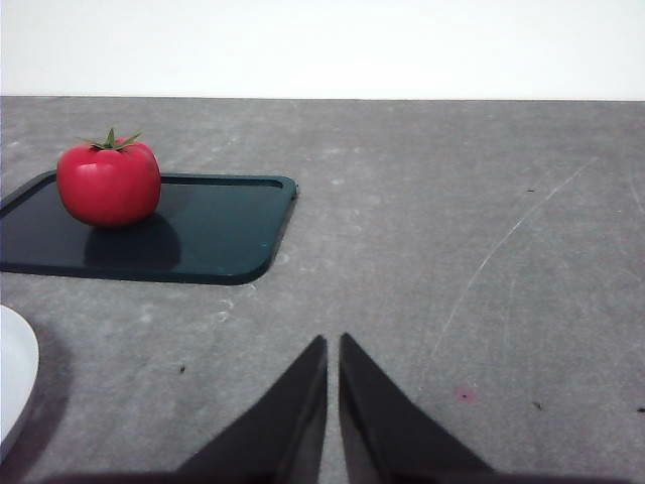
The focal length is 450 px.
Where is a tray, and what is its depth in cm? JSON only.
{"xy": [211, 237], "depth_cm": 37.0}
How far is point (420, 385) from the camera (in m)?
0.250
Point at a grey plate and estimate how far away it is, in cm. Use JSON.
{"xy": [15, 377], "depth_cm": 25.4}
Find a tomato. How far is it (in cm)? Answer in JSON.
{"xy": [110, 183], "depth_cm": 34.6}
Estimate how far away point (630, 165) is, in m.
0.471
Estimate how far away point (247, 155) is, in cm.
51.6
